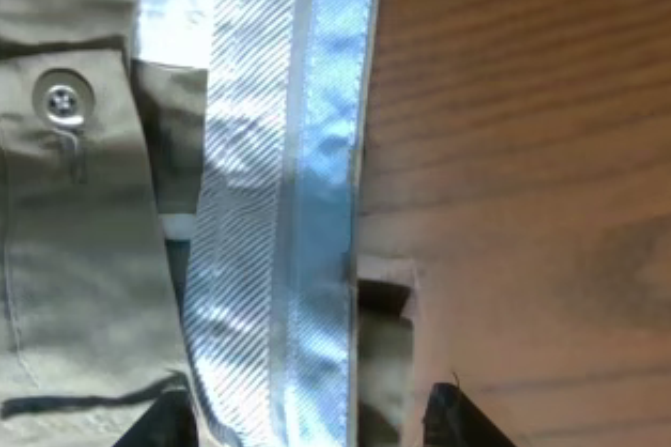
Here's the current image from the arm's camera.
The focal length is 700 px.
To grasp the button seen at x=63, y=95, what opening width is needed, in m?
0.015 m
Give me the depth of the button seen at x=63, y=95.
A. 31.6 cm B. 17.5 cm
B.
